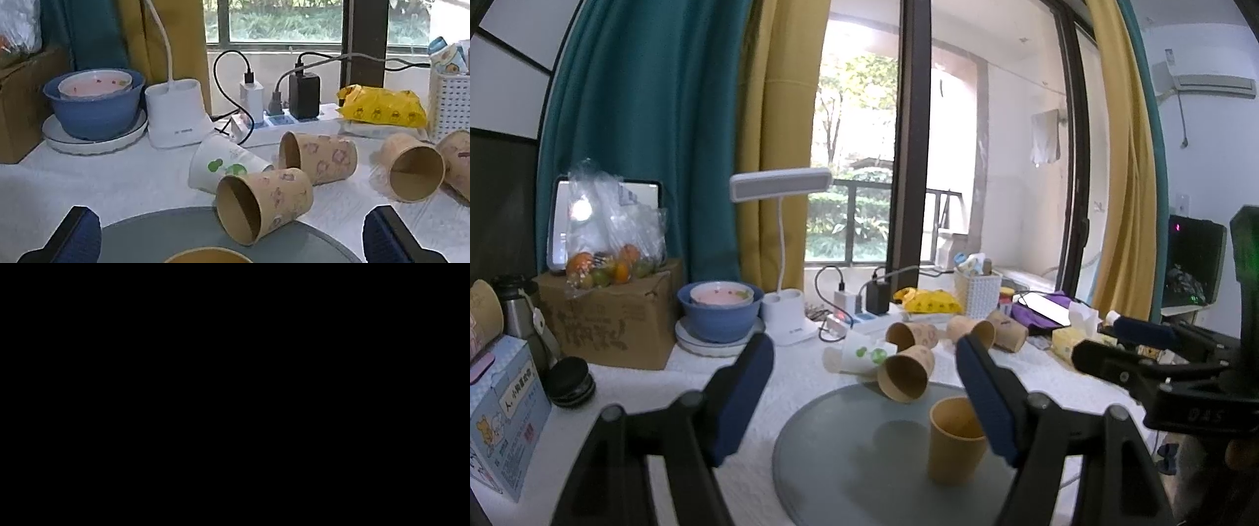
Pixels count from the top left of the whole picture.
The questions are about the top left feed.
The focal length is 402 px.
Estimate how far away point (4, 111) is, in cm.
50.3
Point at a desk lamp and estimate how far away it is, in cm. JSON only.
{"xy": [173, 112], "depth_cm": 62.9}
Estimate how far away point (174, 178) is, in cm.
52.0
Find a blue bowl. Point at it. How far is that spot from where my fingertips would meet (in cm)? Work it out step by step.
Where the fingertips would meet: pixel (234, 212), depth: about 12.9 cm
Blue bowl: pixel (95, 103), depth: about 55.2 cm
Ahead = object depth - fingertip depth = 55.2 - 12.9 = 42.3 cm
Right of the fingertips: about -19.5 cm
Down from the fingertips: about -3.6 cm
Total distance = sqrt(ahead^2 + right^2 + down^2) = sqrt(42.3^2 + (-19.5)^2 + (-3.6)^2) = 46.7 cm
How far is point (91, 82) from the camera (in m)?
0.658
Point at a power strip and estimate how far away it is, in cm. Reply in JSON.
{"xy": [290, 119], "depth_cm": 63.5}
